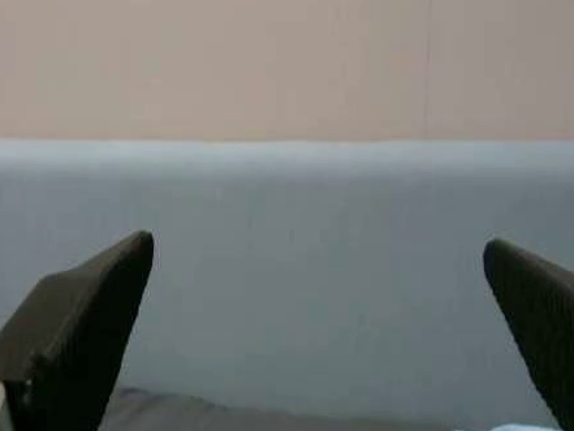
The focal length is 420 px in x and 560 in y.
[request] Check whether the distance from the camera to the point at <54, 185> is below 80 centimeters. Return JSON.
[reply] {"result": true}
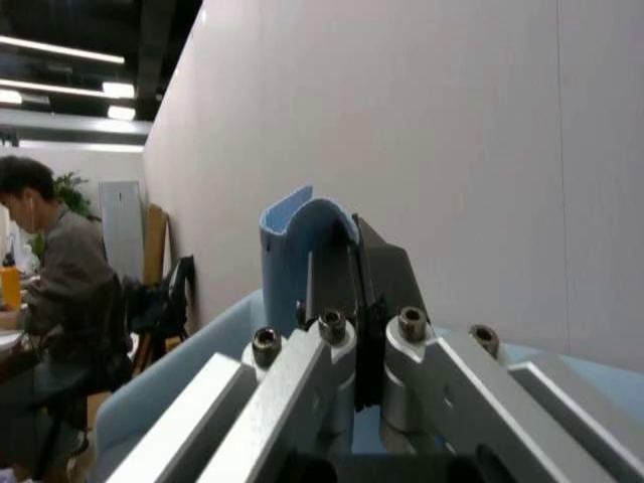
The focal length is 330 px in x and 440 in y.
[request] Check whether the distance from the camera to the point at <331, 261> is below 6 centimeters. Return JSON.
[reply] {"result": false}
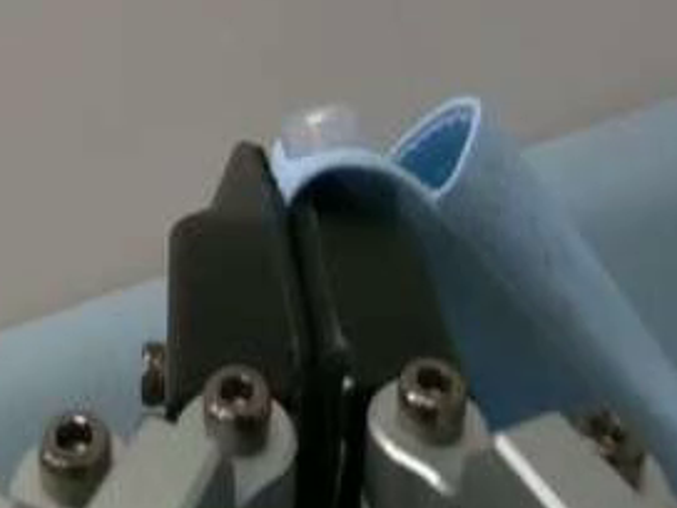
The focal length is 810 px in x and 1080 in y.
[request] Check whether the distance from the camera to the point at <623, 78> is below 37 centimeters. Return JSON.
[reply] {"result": false}
